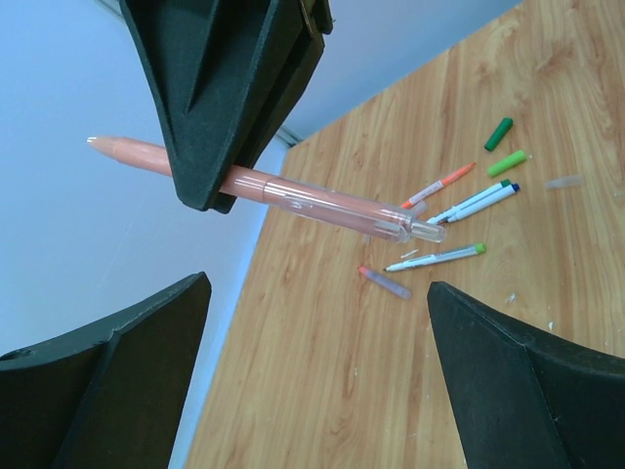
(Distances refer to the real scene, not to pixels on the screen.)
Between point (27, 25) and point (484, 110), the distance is 0.745 m.
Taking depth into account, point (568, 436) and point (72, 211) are 0.723 m apart.
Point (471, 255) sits 0.406 m from the camera.
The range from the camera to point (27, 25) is 0.635 m.
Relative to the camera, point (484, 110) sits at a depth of 0.494 m.
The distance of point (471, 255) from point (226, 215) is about 0.552 m.
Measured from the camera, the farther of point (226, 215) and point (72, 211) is point (226, 215).
